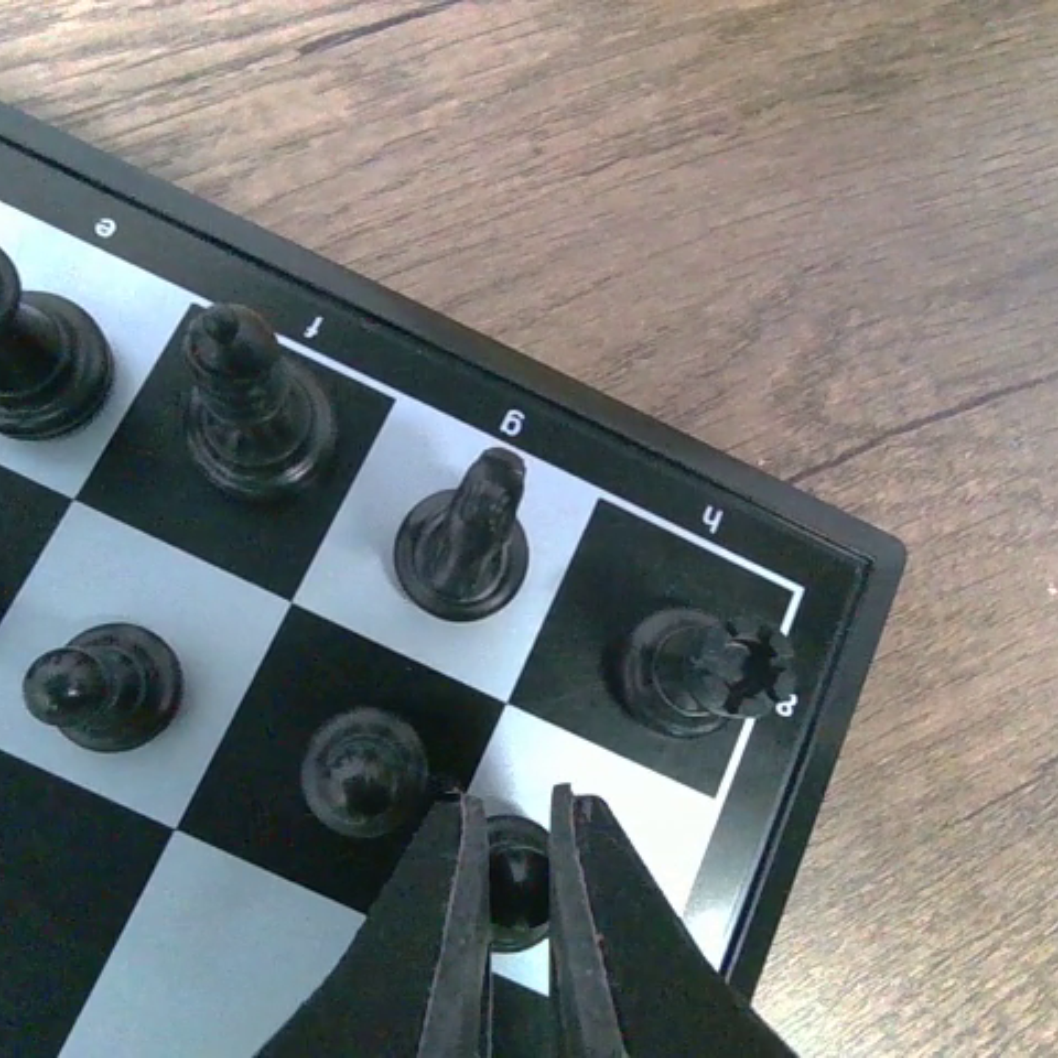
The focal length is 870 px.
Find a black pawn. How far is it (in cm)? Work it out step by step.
Position in the image: (519, 878)
Edges: (517, 816), (517, 951)
Apparent span = 951 − 816 = 135 px
Real span ≈ 1.6 cm
Distance from the camera = focal length × real span / apparent span = 870 × 1.6 / 135 = 10.3 cm
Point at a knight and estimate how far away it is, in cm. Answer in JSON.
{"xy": [466, 536], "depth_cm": 9.9}
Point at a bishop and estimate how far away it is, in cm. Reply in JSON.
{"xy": [250, 406], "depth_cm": 9.9}
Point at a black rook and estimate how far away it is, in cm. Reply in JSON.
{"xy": [691, 668], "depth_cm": 10.0}
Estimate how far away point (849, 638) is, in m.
0.124
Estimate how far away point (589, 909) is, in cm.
6.7
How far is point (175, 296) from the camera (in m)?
0.120
